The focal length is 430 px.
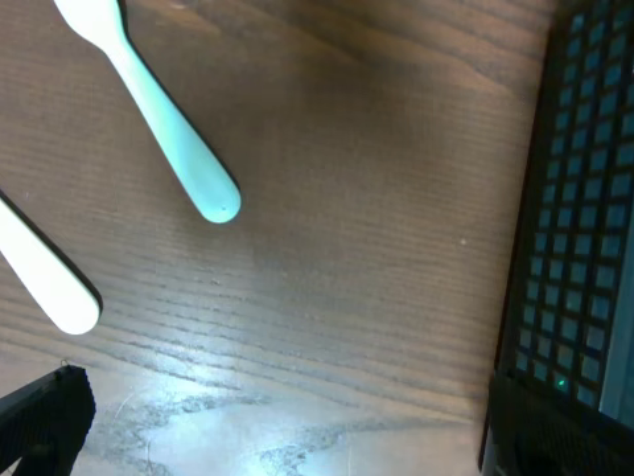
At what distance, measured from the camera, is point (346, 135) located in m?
0.229

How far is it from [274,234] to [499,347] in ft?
0.463

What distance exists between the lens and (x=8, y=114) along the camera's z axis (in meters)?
0.202

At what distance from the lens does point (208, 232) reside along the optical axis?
0.720 feet

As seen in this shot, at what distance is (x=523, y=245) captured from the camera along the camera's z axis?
23.8 cm

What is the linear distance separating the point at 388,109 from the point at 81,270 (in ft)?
0.595

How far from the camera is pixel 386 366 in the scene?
0.237 m

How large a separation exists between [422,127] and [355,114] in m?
0.037

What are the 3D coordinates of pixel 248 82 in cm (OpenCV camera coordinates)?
(-3.6, -8.0, 22.0)

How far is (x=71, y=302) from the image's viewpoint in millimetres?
207

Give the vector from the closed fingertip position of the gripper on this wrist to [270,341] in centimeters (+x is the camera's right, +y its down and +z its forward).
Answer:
(-1.7, 2.1, 13.2)

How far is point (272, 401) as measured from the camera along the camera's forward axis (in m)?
0.227

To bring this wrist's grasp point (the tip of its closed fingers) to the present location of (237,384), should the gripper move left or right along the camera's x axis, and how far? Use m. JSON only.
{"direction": "left", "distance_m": 0.035}

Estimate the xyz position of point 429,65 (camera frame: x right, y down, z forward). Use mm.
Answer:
(60, -93, 235)

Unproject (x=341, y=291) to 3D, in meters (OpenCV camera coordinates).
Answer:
(0.013, 0.029, 0.232)

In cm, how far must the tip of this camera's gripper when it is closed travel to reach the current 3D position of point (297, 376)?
14.0

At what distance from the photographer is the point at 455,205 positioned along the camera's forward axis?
0.241 metres

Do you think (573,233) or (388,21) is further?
(388,21)

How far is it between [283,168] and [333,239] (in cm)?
4.6

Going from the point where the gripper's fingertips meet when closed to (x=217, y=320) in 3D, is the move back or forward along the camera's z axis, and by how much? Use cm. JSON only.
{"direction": "forward", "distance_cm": 12.7}

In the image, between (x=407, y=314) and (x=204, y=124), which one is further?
(x=407, y=314)

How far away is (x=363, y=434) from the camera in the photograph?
0.774ft

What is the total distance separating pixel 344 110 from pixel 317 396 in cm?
15.3

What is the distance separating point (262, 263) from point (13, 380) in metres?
0.140
